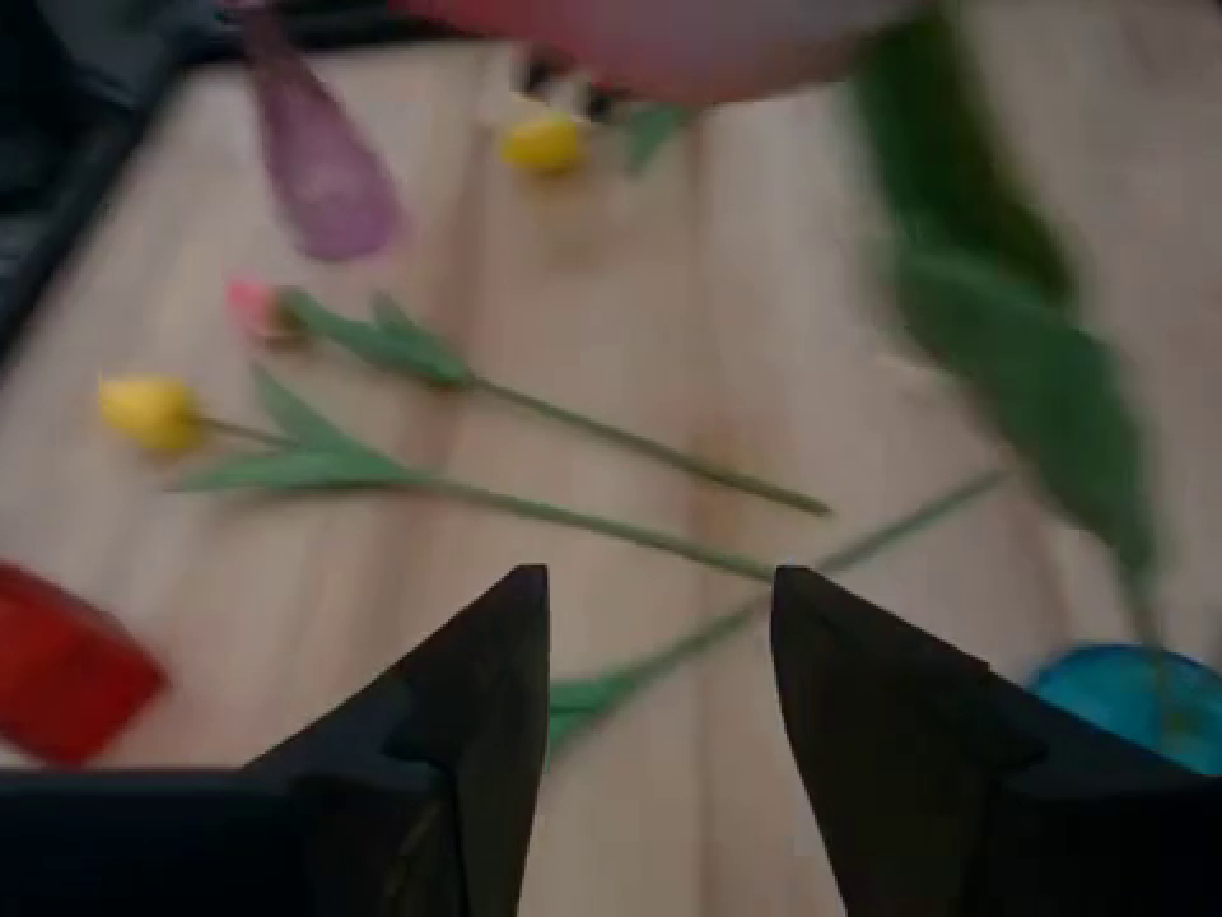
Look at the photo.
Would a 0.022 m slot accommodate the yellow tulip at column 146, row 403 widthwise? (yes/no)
No.
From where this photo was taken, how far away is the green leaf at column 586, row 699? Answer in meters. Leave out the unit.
0.311
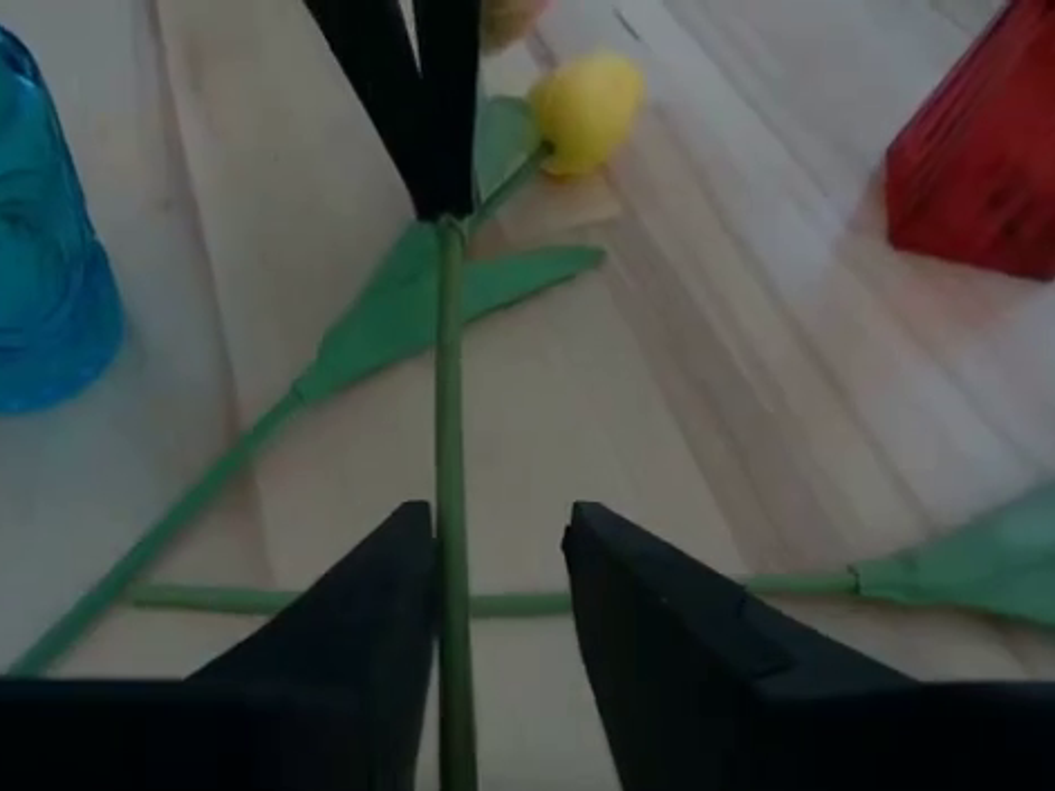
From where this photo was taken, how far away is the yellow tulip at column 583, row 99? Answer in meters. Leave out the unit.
0.231
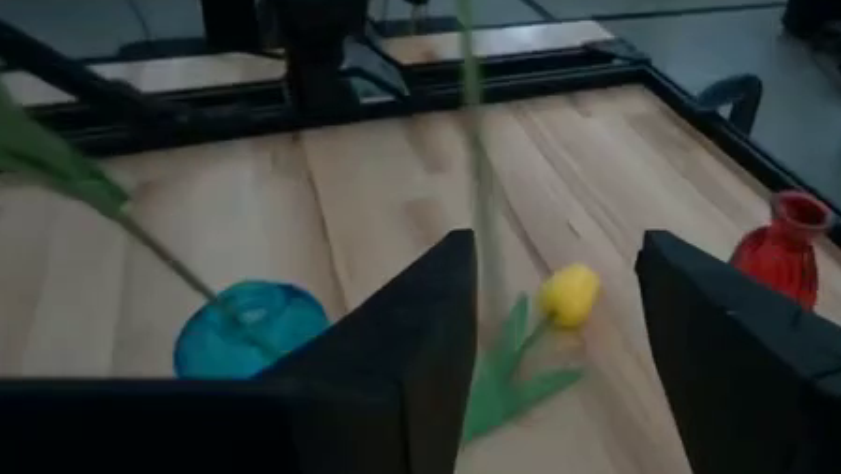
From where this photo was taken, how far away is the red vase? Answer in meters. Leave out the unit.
0.368
